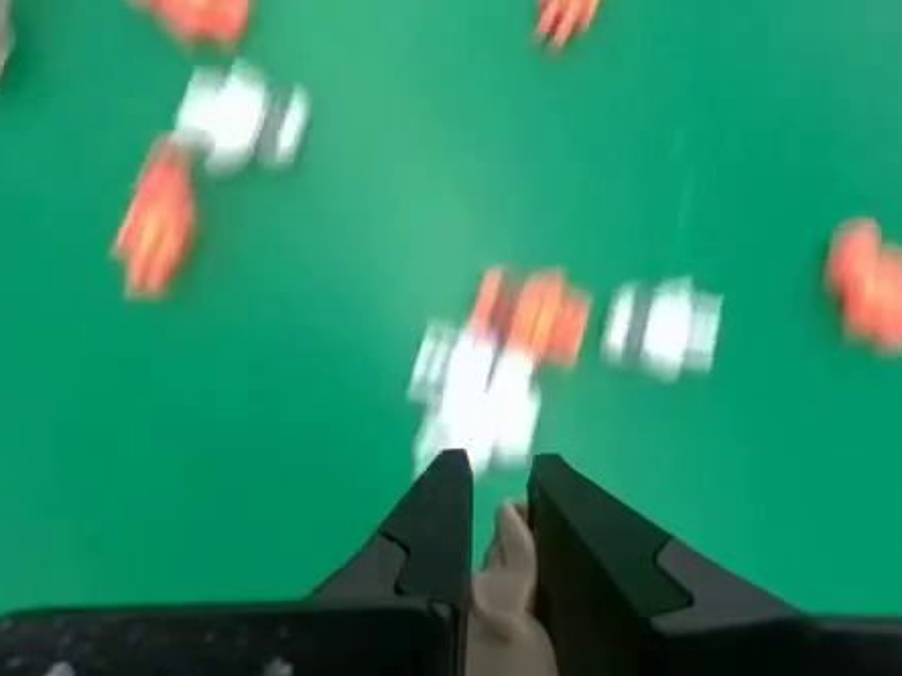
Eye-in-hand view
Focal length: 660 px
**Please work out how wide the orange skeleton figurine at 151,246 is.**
The real width of the orange skeleton figurine at 151,246 is roughly 2.1 centimetres.

